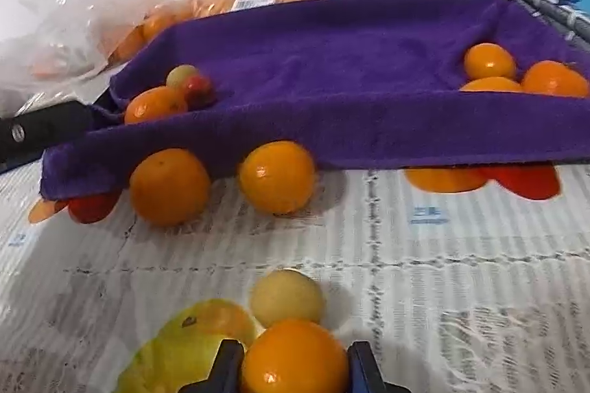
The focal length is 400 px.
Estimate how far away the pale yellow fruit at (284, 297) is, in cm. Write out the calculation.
Physical size ≈ 2.6 cm
Opposite edges: (249, 300), (323, 294)
Apparent size = sqrt((323 - 249)^2 + (300 - 294)^2) = 74 px
Distance from the camera = focal length * physical size / apparent size = 400 * 2.6 / 74 = 14.1 cm
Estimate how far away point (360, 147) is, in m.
0.185
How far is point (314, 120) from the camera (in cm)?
18.0
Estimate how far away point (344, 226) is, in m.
0.174
